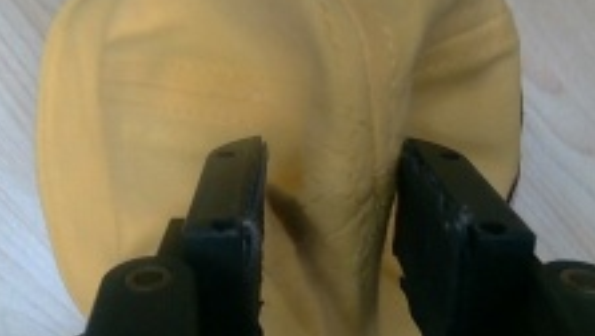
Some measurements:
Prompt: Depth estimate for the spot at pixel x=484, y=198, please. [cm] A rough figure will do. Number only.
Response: 8

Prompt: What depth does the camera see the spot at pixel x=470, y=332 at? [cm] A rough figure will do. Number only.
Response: 8

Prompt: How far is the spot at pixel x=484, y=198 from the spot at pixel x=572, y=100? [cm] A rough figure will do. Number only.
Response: 19

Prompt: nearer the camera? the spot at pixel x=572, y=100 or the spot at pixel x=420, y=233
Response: spot at pixel x=420, y=233

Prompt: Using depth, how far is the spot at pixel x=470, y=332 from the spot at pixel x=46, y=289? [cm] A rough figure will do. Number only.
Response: 18

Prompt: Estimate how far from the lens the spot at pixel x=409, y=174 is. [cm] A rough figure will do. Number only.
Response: 10

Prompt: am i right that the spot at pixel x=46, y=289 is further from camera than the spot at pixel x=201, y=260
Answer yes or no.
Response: Yes

